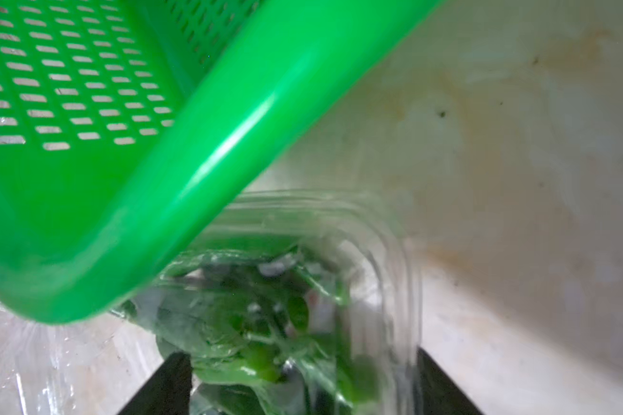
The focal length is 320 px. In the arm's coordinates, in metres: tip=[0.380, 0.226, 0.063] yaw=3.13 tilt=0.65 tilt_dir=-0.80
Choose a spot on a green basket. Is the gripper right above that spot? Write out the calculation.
Green basket: at (94, 112)
Going straight down, the gripper lands at: (350, 318)
Offset right in the picture: about -0.095 m
Offset up in the picture: about 0.083 m
Picture right, in the arm's axes = (cos(yaw), sin(yaw)) = (cos(3.13), sin(3.13)) = (-1.000, 0.012)
Picture up, in the arm's axes = (-sin(yaw), cos(yaw)) = (-0.012, -1.000)
Move = offset right * picture right + offset up * picture up = -0.095 * (-1.000, 0.012) + 0.083 * (-0.012, -1.000) = (0.094, -0.084) m
Goal = tip + move = (0.380, 0.226) + (0.094, -0.084) = (0.474, 0.142) m
Length of the move = sqrt(0.094^2 + (-0.084)^2) = 0.126 m
Lined up (within 0.02 m)? 0.126 >= 0.02, so no
